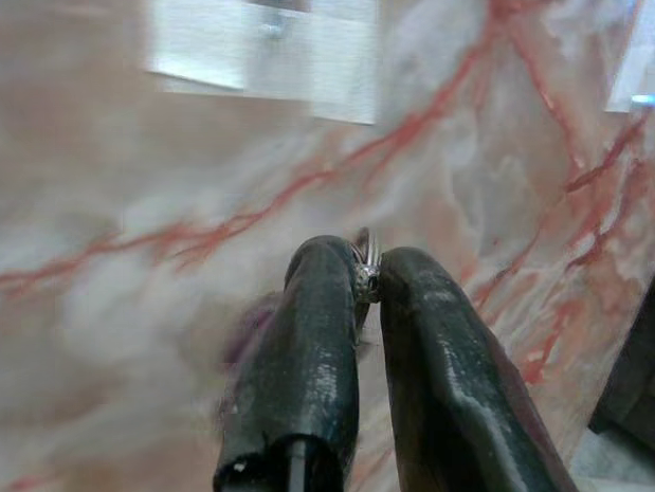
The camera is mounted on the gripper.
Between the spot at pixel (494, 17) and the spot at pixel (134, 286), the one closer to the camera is the spot at pixel (134, 286).
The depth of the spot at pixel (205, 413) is 21.8cm.
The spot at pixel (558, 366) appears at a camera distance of 45.2cm.
